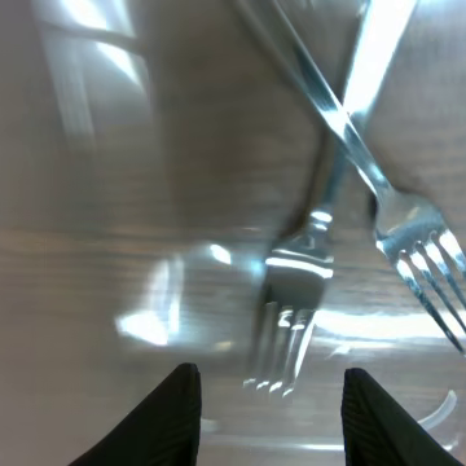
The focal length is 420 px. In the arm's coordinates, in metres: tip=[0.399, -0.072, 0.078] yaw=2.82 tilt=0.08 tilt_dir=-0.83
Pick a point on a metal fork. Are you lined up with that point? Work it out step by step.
Metal fork: at (299, 260)
Where the gripper would land: (284, 239)
Offset right in the picture ≈ 0.006 m
Offset up in the picture ≈ -0.009 m
Picture right, in the arm's axes = (cos(yaw), sin(yaw)) = (cos(2.82), sin(2.82)) = (-0.949, 0.316)
Picture up, in the arm's axes = (-sin(yaw), cos(yaw)) = (-0.316, -0.949)
Move = offset right * picture right + offset up * picture up = 0.006 * (-0.949, 0.316) + (-0.009) * (-0.316, -0.949) = (-0.003, 0.010) m
Goal = tip + move = (0.399, -0.072) + (-0.003, 0.010) = (0.396, -0.062) m
Length of the move = sqrt((-0.003)^2 + 0.010^2) = 0.010 m
Lined up (within 0.02 m)? 0.010 < 0.02, so yes
